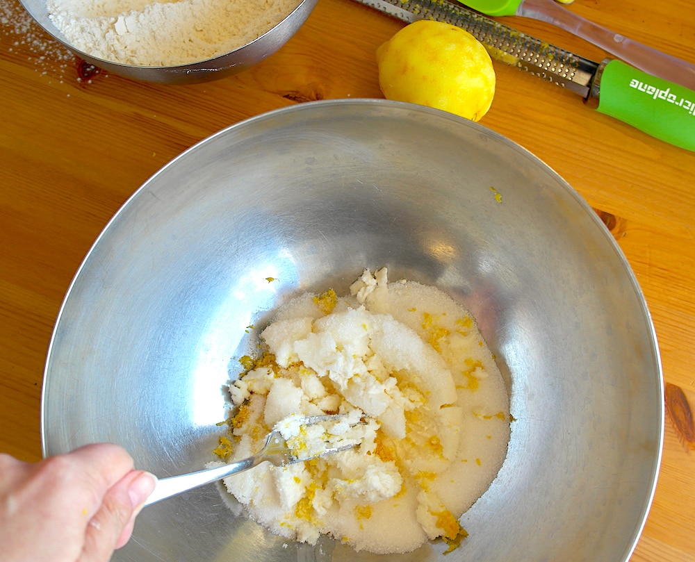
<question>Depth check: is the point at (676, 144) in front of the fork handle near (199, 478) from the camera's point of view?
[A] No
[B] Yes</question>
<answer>[A]</answer>
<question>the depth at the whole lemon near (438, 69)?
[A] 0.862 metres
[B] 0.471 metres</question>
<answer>[B]</answer>
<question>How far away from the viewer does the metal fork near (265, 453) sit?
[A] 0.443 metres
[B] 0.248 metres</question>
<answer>[A]</answer>
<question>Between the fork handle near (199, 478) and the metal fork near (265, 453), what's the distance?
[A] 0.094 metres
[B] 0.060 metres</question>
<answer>[B]</answer>
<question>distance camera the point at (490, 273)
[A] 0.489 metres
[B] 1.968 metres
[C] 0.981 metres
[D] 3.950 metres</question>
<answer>[A]</answer>
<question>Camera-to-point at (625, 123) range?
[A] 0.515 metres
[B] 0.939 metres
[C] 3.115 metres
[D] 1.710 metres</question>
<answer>[A]</answer>
